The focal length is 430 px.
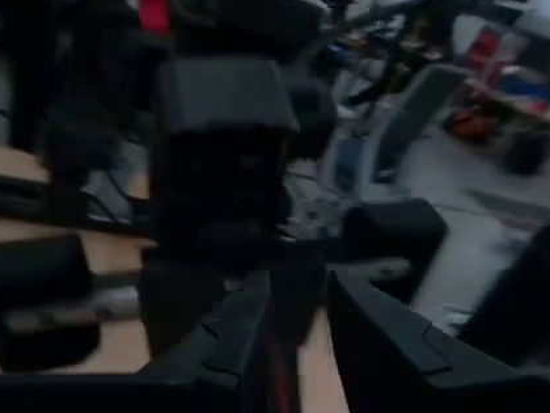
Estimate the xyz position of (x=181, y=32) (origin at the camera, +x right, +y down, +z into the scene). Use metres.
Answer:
(-0.044, -0.080, 0.195)

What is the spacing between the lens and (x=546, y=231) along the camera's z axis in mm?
813

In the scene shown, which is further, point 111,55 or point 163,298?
point 111,55

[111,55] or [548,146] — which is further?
[548,146]

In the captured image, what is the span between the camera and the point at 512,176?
16.961 feet

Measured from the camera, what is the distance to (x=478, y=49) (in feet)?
16.517

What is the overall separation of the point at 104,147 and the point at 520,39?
18.151 ft

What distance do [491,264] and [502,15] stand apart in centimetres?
333.5

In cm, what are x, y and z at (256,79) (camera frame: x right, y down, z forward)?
(-0.7, -4.5, 15.2)

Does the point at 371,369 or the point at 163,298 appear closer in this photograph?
the point at 371,369

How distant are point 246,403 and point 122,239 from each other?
1.788 ft

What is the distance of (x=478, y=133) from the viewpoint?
5288mm

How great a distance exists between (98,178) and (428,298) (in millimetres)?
2069

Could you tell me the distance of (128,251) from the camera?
0.556 meters

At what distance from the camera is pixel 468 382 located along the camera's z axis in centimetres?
5.5

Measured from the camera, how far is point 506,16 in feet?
15.934

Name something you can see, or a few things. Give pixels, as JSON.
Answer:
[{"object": "red strand", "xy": [280, 383]}]

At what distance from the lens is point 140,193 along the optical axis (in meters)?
0.658
